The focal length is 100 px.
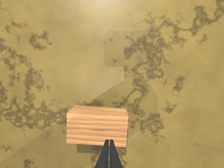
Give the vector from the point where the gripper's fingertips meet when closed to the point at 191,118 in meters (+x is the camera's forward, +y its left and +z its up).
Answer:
(0.054, -0.139, 0.010)

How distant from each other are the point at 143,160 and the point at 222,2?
28.6 centimetres

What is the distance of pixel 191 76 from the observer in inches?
6.77

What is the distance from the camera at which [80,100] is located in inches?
7.04

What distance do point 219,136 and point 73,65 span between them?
27.7 centimetres

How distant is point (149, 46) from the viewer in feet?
0.552

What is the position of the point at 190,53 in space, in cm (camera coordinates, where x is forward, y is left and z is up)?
(16.8, -12.6, 5.0)

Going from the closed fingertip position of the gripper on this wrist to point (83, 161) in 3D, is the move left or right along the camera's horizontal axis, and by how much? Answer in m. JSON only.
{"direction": "left", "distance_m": 0.048}

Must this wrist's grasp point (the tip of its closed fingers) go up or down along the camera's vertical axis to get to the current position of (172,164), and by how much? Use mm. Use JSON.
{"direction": "down", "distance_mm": 77}

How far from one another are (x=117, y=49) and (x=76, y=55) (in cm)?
6.8

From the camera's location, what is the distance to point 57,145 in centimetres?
18.8

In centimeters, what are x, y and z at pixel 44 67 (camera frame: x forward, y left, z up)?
(17.4, 11.2, 2.8)

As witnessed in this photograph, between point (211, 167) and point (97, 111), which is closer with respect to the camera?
point (97, 111)

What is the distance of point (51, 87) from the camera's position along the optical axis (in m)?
0.177

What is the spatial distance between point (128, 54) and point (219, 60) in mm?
147

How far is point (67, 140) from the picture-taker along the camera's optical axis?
14.8 cm

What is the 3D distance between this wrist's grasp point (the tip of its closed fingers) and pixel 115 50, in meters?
0.131

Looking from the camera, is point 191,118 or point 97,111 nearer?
point 97,111

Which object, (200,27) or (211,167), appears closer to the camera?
(200,27)

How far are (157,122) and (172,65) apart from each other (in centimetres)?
9.8

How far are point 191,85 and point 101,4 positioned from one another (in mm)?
196

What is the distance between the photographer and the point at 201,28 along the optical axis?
164 millimetres

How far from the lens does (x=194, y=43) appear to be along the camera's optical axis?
16.7cm

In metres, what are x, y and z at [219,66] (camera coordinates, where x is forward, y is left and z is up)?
(0.170, -0.174, 0.029)

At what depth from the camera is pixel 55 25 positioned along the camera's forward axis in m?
0.167
